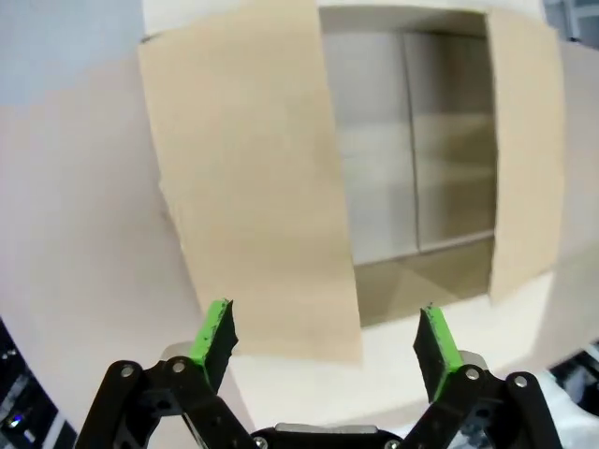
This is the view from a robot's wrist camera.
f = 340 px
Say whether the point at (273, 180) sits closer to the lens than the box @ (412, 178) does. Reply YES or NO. YES
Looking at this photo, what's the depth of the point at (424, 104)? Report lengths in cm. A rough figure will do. ~32 cm
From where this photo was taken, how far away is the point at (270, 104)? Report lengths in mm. ~197 mm
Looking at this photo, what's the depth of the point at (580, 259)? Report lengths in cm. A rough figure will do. ~43 cm
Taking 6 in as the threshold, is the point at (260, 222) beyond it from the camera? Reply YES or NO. YES
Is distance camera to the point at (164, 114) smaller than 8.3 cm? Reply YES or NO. NO
